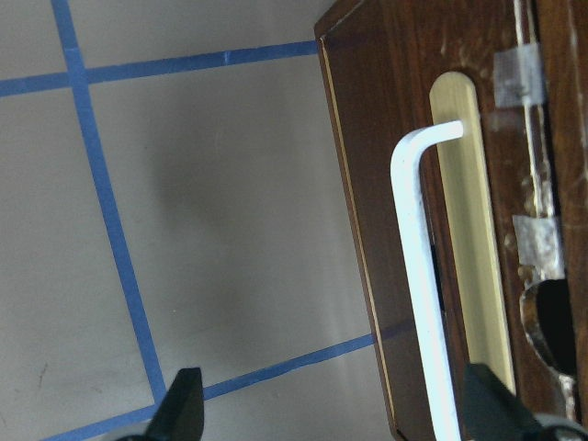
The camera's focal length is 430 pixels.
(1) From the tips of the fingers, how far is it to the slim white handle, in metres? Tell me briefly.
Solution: Measured from the fingertips, the slim white handle is 0.096 meters away.
